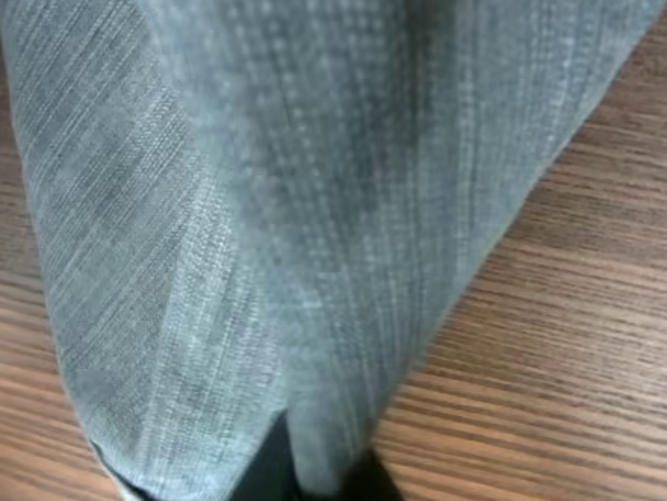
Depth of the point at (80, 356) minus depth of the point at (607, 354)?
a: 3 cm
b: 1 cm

a

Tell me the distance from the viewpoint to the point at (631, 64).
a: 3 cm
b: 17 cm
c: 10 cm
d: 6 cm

c

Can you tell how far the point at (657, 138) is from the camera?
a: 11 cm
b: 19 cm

a

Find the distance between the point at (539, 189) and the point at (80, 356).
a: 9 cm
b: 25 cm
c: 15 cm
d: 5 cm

c

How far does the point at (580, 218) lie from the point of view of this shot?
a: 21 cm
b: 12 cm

b

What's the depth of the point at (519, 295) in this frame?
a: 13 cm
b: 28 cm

a

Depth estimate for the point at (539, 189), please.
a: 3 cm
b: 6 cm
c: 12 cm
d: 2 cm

c

